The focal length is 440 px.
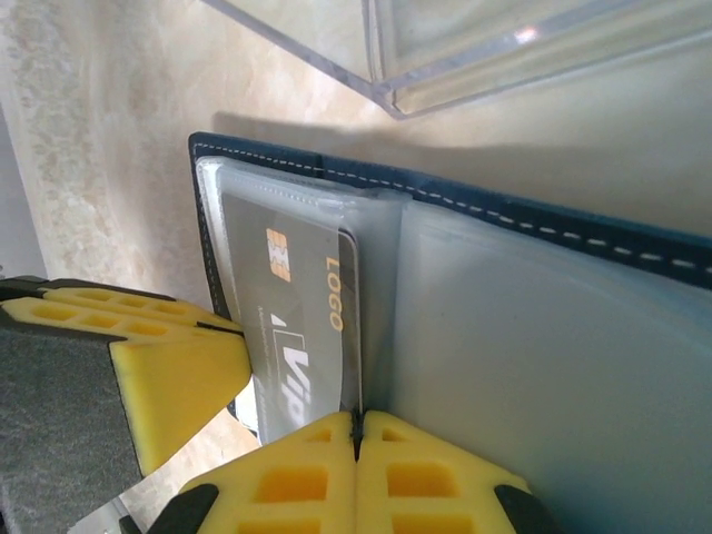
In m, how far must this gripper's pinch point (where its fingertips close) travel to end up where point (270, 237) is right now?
0.048

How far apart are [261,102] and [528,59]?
72 mm

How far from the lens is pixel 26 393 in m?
0.098

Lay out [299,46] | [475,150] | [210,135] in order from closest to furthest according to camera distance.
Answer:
[475,150]
[299,46]
[210,135]

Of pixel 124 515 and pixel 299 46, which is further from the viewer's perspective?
pixel 124 515

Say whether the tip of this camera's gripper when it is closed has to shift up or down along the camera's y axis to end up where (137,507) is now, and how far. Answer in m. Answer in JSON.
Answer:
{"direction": "down", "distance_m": 0.180}

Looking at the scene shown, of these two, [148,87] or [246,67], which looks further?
[148,87]

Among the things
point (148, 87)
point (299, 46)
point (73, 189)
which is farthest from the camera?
point (73, 189)

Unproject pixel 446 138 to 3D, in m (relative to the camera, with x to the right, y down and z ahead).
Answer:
(0.016, -0.023, 0.076)

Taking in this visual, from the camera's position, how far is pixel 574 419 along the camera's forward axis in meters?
0.059

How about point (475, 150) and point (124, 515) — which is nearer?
point (475, 150)

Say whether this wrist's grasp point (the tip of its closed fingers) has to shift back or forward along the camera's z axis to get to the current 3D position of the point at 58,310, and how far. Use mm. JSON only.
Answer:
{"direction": "forward", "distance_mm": 23}

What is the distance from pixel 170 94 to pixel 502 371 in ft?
0.477

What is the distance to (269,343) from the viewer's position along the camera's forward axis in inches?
4.55

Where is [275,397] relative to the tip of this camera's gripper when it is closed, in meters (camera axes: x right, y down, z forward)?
(-0.023, -0.001, 0.027)

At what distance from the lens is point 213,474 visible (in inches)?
2.65

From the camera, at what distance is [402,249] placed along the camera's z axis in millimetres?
76

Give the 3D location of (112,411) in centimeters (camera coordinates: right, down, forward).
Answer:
(-5.8, 3.3, 10.3)

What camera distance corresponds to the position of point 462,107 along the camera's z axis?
0.072 m

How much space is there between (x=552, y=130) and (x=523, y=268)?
0.021 metres

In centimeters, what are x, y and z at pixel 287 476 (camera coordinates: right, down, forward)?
(-1.1, 3.4, 7.1)

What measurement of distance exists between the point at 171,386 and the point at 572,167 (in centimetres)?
10.1

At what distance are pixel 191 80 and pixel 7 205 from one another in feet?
1.819

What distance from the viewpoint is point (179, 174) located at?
0.162 metres

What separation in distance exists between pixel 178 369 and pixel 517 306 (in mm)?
87

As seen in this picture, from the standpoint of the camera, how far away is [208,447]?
0.684ft

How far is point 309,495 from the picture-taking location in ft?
0.235
